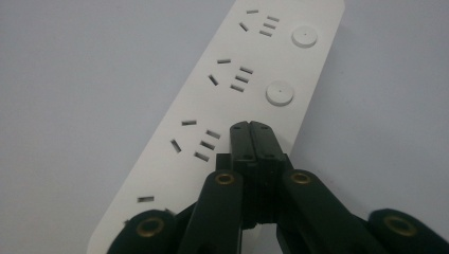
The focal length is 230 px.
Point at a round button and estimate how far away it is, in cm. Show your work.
Pixel: (279, 93)
Edges: (266, 94), (293, 94)
Size in pixels = 293 - 266 = 27 px
Real size ≈ 1.4 cm
Distance = focal length × real size / size in pixels = 230 × 1.4 / 27 = 11.9 cm
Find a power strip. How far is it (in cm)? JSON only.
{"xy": [222, 106], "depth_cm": 12.1}
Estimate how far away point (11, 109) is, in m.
0.162
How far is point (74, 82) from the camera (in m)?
0.168
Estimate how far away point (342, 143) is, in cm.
14.3
